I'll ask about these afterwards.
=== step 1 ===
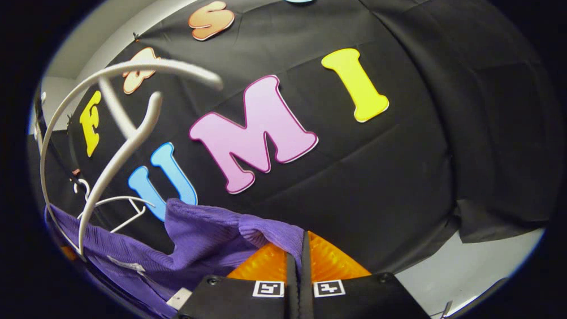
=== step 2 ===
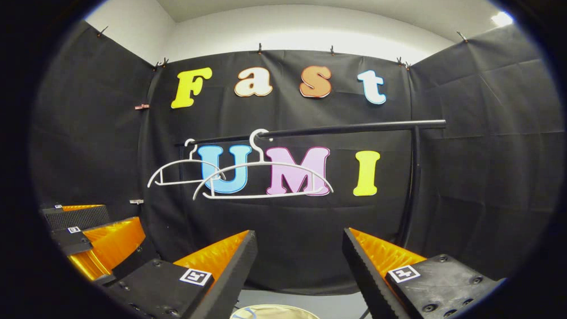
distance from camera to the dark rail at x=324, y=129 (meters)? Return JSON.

{"value_m": 0.365}

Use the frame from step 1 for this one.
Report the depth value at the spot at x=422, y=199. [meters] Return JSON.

{"value_m": 0.618}

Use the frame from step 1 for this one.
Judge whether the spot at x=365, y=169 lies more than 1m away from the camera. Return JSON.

{"value": false}

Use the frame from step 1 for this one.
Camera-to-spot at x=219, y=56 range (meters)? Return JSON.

{"value_m": 0.517}

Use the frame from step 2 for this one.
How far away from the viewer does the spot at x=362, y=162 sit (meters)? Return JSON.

{"value_m": 0.986}

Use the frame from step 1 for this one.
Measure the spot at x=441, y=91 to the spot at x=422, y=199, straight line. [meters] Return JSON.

{"value_m": 0.550}

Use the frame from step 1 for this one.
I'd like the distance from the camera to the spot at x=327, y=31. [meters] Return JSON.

{"value_m": 0.505}

